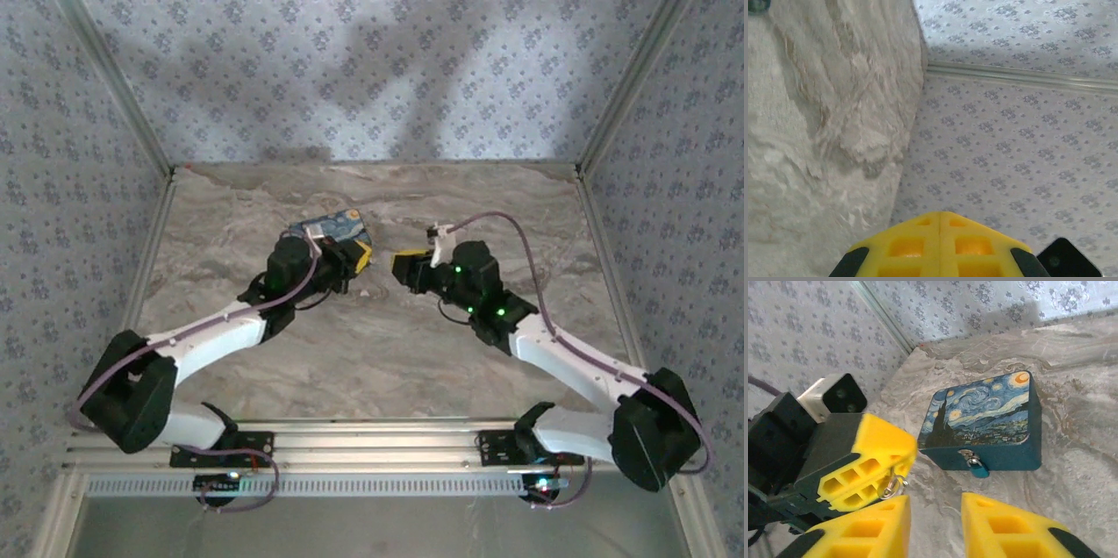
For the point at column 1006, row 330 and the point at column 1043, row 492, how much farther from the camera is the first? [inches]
11.0 inches
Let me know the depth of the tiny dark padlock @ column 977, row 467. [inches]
13.0 inches
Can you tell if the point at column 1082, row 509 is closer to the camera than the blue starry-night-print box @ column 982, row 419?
yes
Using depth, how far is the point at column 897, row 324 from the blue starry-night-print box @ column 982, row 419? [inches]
22.7 inches
